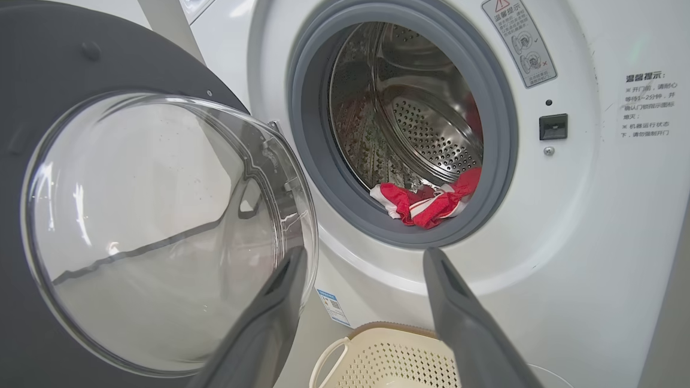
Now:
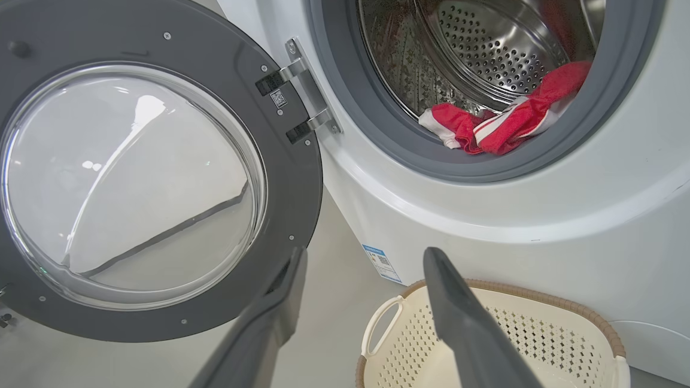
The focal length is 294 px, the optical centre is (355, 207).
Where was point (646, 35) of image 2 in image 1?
[508, 170]
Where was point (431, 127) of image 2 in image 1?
[379, 199]
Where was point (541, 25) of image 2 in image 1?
[468, 127]
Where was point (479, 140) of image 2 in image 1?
[413, 216]
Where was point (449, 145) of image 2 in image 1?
[392, 215]
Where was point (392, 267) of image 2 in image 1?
[342, 311]
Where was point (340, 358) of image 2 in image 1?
out of view
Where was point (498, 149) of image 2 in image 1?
[425, 225]
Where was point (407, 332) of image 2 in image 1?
[351, 371]
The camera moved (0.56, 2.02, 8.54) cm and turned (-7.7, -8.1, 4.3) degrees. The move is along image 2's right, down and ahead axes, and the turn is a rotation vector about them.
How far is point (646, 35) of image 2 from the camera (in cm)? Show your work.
Same point in image 1: (508, 170)
Lens distortion: too large to triangulate
Depth by eye ≈ 16.8 cm
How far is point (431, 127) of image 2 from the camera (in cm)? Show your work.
Same point in image 1: (379, 199)
Lens distortion: small
Corrected for the turn = (379, 199) rotated by (7.7, 8.1, -4.3) degrees = (420, 155)
Parallax in y = 155 − 127 = 28 px
Pixels from centre = 155 − 207 = -52 px
Depth = (focal length × move down − pixels from centre × move ahead) / parallax = (294 × 2.02 − (-52) × 8.54) / 28 = (593.88 − (-444.08)) / 28 = 1037.96 / 28 = 37.1 cm
